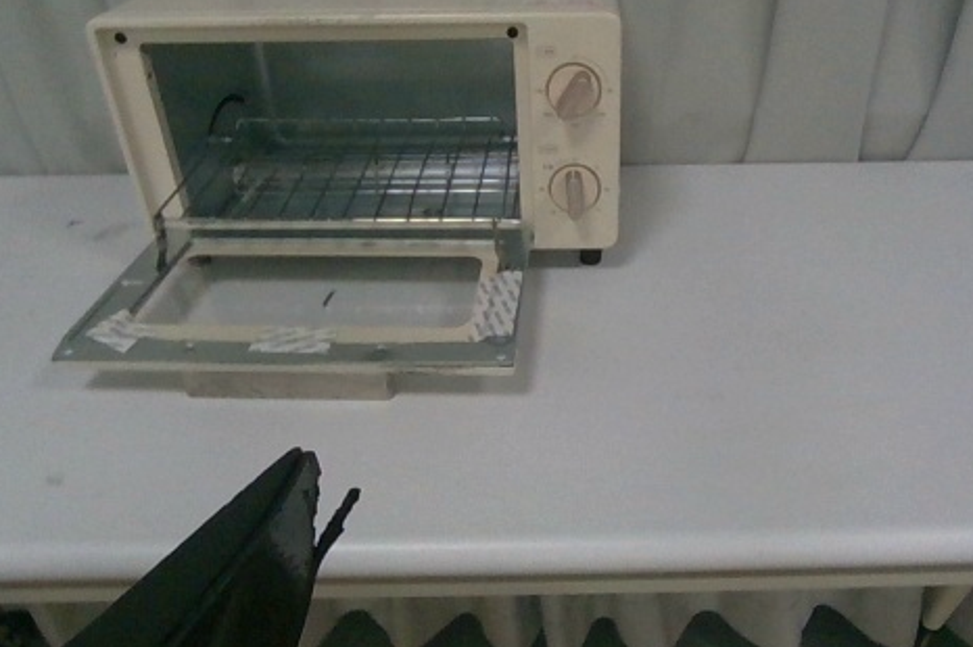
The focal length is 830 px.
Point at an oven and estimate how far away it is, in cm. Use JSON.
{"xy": [360, 138], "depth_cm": 73.8}
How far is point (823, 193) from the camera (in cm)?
79.9
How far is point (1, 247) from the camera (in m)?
0.715
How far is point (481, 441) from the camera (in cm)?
48.9
